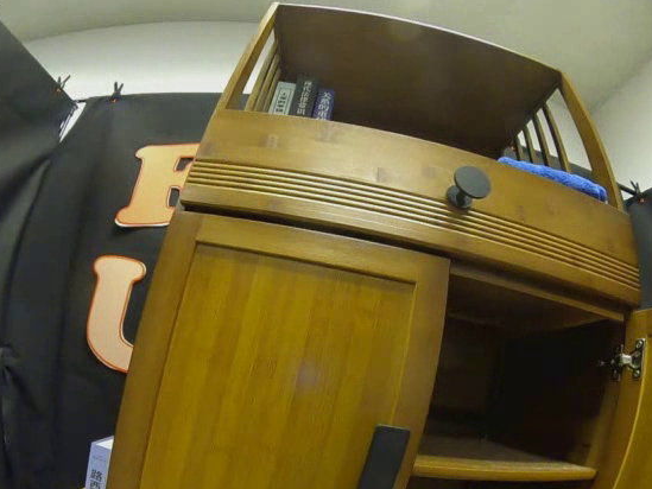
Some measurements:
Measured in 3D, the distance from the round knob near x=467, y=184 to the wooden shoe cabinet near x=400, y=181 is 7.3 centimeters.
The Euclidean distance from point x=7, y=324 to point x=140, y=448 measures 75.0 centimeters.
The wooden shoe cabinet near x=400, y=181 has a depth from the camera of 40.1 centimeters.
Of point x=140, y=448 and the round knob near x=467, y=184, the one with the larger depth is the round knob near x=467, y=184.
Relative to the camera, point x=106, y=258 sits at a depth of 93.0 centimeters.
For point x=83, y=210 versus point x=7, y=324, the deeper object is point x=83, y=210.
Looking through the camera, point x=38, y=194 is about 85.0 centimeters away.
